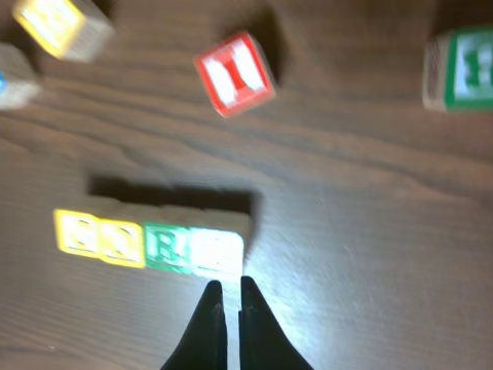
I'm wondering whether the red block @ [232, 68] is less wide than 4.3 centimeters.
yes
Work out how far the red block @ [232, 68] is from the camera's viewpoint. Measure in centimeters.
Approximately 16.0 centimeters.
